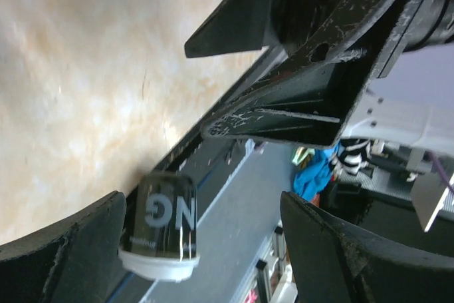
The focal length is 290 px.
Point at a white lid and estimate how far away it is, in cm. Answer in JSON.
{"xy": [156, 269], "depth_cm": 28.2}
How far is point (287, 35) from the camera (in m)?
0.218
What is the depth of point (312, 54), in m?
0.132
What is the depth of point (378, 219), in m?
4.323
